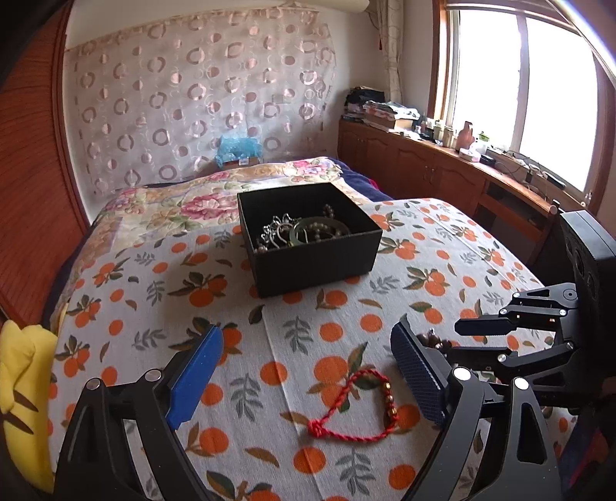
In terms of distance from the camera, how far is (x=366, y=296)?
0.769 feet

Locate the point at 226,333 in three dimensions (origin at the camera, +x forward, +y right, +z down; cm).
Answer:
(19.3, -7.2, 6.2)

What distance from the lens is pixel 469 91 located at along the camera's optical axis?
45.81 inches

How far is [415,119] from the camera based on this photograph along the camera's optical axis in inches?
58.49

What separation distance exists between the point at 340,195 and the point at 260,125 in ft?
6.178

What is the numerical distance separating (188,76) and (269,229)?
189.2cm

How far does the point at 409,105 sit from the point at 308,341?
2.229 metres

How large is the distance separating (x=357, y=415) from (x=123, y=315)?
243 mm

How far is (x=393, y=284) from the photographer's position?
0.248m

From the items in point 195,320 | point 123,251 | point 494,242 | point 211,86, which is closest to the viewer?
point 195,320

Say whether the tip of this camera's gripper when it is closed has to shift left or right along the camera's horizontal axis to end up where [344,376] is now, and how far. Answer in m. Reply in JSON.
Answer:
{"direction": "right", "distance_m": 0.029}

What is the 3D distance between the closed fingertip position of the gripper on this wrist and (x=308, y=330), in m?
0.075

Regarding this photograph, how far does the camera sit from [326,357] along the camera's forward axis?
0.182 metres

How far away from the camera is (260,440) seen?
0.415 feet

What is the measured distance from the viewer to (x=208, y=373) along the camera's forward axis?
0.294 ft

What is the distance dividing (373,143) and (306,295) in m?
1.865

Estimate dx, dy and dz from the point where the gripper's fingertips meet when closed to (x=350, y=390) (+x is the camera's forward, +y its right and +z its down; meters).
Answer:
(0.029, 0.033, 0.062)

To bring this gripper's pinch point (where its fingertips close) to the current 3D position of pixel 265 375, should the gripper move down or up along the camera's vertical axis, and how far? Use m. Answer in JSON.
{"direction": "down", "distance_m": 0.053}

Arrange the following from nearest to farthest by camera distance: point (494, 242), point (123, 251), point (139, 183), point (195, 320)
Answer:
point (195, 320) < point (123, 251) < point (494, 242) < point (139, 183)

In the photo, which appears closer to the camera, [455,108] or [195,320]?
[195,320]

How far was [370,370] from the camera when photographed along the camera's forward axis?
6.62 inches

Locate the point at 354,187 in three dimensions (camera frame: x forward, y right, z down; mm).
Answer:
(1188, 243, -392)

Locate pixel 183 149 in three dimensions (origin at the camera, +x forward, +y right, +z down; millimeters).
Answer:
(1590, -1019, -924)

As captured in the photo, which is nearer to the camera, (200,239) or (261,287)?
(261,287)

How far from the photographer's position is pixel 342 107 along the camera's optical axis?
1.899 meters

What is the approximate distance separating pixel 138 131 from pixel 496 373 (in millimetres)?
2199
